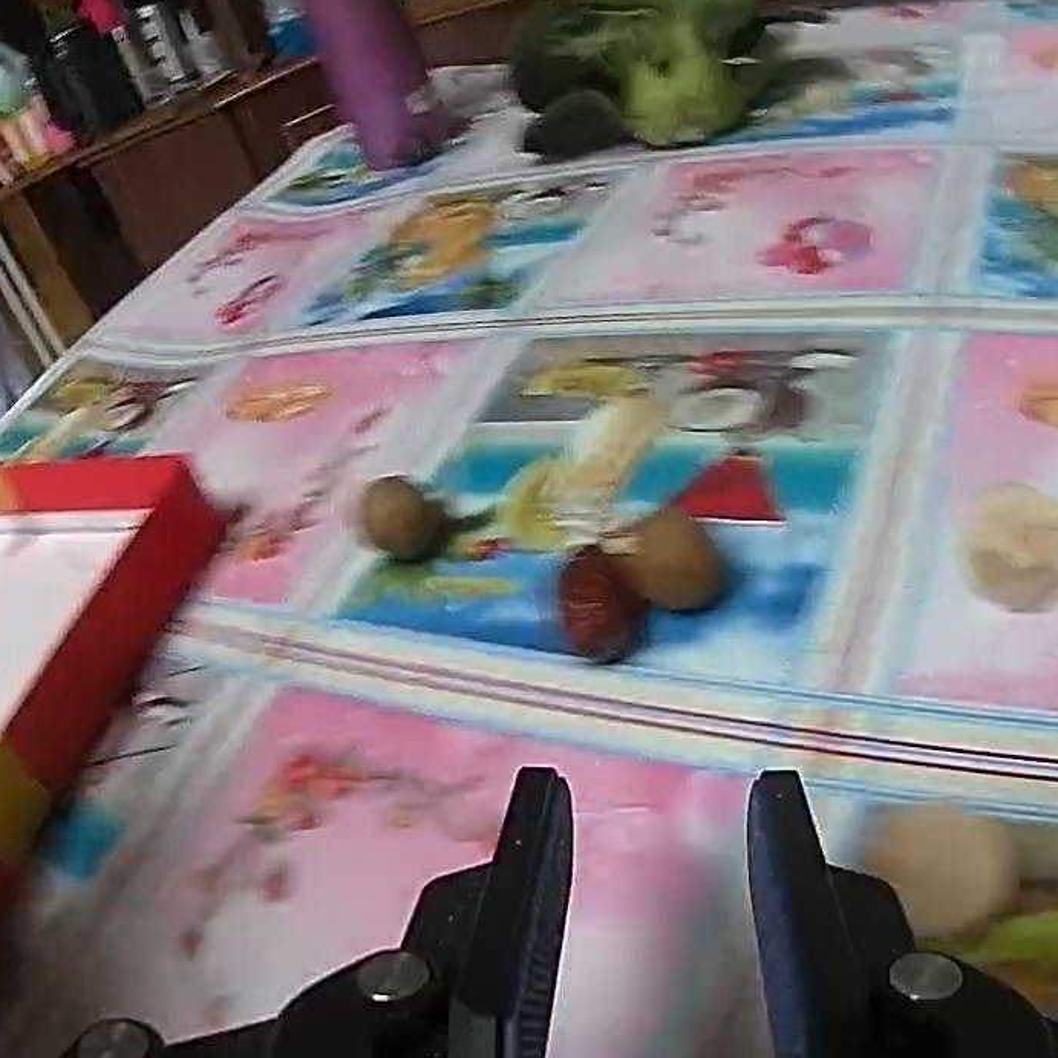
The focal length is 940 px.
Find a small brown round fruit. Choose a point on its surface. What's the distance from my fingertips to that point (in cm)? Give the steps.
Where the fingertips would meet: pixel (666, 811), depth ≈ 12.9 cm
Small brown round fruit: pixel (672, 562), depth ≈ 19.8 cm
Ahead = object depth - fingertip depth = 19.8 - 12.9 = 6.9 cm
Right of the fingertips ≈ 0.2 cm
Down from the fingertips ≈ -3.4 cm
Straight-line distance = √(ahead² + right² + down²) = √(6.9² + 0.2² + (-3.4)²) = 7.7 cm
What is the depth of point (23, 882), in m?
0.19
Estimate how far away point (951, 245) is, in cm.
29.8
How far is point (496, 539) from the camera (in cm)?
24.4
